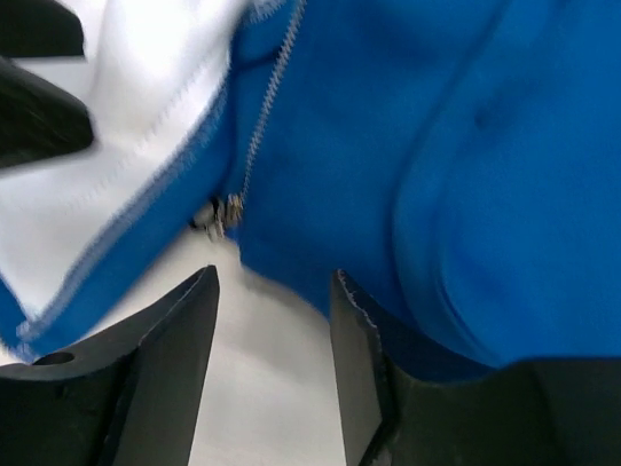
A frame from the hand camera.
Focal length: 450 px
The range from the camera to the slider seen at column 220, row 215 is 18.2 cm.
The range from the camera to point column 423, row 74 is 13.7 cm.
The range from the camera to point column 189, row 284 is 12.7 cm.
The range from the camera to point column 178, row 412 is 10.3 cm.
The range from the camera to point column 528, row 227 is 14.0 cm.
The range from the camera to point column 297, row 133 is 15.4 cm.
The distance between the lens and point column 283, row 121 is 15.5 cm.
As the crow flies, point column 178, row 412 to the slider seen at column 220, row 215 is 9.3 cm.
